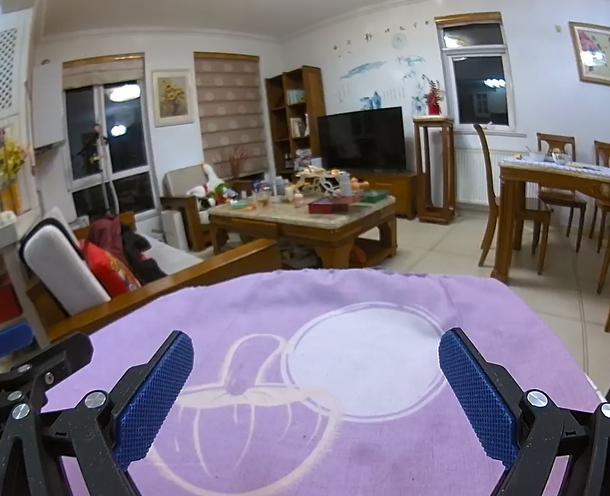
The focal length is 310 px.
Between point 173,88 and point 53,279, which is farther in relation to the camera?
point 173,88

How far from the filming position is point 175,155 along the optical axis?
133.95 inches

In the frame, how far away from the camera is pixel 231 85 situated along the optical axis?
3742mm

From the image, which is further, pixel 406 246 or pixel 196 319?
pixel 406 246

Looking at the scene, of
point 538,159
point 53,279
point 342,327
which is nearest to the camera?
point 342,327

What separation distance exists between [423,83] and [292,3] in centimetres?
191.7

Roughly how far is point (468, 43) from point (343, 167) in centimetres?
224.2

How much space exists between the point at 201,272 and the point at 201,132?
3.180 meters

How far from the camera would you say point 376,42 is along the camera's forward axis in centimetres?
319.1

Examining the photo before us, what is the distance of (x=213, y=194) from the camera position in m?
3.133

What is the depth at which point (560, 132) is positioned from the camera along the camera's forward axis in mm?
2173

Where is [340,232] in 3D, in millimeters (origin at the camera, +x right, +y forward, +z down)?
(203, 1730, -90)

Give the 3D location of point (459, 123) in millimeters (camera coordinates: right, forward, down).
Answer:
(1775, 3020, -1445)

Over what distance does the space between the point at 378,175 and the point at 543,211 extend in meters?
1.942

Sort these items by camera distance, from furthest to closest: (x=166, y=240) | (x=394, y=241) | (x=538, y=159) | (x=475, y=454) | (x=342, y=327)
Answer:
(x=166, y=240), (x=394, y=241), (x=538, y=159), (x=342, y=327), (x=475, y=454)

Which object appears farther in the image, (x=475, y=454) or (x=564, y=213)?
(x=564, y=213)

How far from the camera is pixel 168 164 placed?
11.023ft

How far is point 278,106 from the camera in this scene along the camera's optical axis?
419.3 centimetres

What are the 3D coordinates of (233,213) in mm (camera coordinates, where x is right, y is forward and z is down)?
(-548, 2301, -265)

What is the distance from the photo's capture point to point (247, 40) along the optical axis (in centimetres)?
372.0

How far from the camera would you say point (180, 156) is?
3.450 meters

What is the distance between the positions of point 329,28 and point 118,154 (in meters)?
3.219

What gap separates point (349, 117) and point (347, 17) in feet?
5.092
